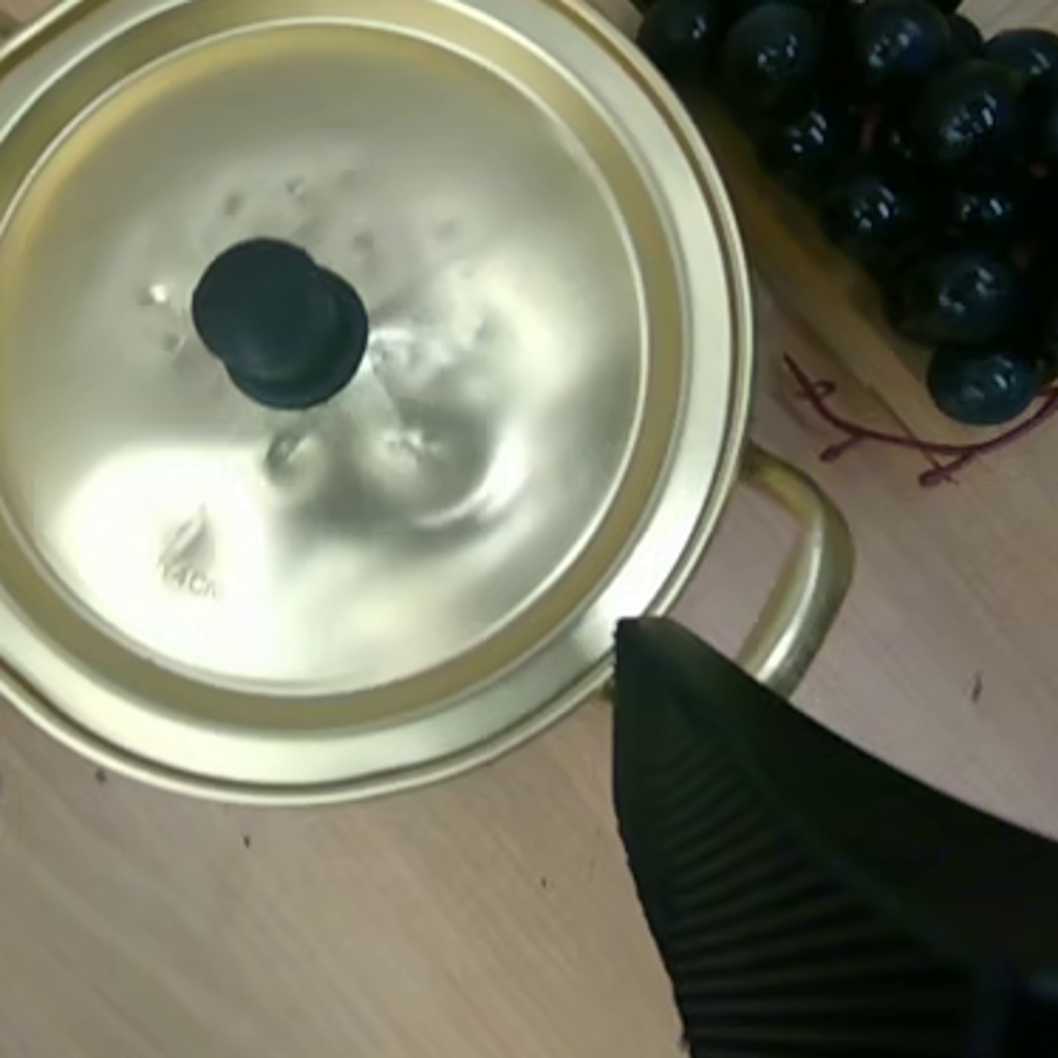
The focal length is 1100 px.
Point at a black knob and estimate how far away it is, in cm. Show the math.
Pixel: (281, 323)
Edges: (229, 374), (331, 272)
Apparent size = √((331 - 229)² + (374 - 272)²) = 144 px
Actual size ≈ 2.4 cm
Distance from the camera = focal length × actual size / apparent size = 1100 × 2.4 / 144 = 18.3 cm
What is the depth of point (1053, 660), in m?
0.25
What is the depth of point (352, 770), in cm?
19.6
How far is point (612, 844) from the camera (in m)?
0.26
